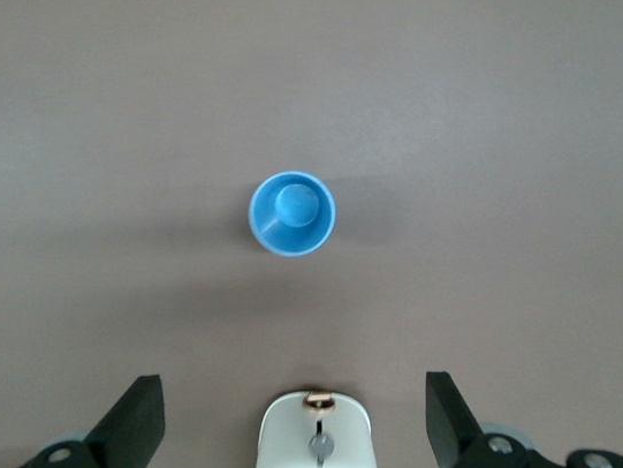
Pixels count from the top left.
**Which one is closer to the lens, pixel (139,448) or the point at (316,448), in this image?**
pixel (139,448)

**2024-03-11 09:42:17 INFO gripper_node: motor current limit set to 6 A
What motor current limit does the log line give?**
6 A

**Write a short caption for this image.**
Blue cup seen from above

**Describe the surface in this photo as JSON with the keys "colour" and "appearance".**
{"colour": "greyish beige", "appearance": "plain and smooth, with soft shadows"}

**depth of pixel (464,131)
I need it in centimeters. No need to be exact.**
52 centimetres

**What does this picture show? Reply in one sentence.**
A camera looks down at a blue cup on a plain greyish surface, with two dark gripper fingers and a pale rounded part with a copper-coloured piece at the bottom edge.

